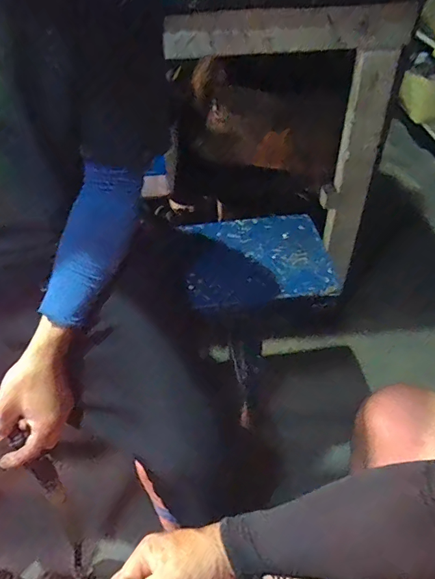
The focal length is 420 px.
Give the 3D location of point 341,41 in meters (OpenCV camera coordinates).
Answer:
(0.213, -0.428, 0.720)

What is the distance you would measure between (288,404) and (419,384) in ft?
1.293

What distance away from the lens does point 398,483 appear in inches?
15.35

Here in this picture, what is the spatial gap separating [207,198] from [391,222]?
678mm

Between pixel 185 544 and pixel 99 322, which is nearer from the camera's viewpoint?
pixel 185 544

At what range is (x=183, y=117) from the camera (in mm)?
956

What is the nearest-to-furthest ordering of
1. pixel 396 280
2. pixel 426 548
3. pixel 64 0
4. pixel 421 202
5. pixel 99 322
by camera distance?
pixel 426 548
pixel 64 0
pixel 99 322
pixel 396 280
pixel 421 202

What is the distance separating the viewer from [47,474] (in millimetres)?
628

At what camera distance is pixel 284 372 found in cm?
109.6

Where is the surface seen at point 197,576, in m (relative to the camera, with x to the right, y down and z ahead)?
(-0.020, 0.295, 0.423)

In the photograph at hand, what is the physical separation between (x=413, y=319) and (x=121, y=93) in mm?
1194

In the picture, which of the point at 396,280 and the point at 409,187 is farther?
the point at 409,187

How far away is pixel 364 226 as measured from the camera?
135.5cm

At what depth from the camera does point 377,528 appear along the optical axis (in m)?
0.383

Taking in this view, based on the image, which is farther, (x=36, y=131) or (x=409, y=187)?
(x=409, y=187)

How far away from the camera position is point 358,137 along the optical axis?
85.8cm

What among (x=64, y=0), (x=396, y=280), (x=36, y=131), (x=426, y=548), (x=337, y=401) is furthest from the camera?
(x=396, y=280)

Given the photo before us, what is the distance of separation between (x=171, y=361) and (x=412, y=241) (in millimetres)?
1132

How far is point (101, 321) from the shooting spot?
0.554 metres

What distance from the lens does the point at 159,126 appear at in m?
0.578

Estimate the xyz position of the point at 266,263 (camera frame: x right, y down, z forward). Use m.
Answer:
(0.090, -0.047, 0.760)

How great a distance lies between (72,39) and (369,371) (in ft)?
3.408

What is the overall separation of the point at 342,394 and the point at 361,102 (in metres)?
0.713
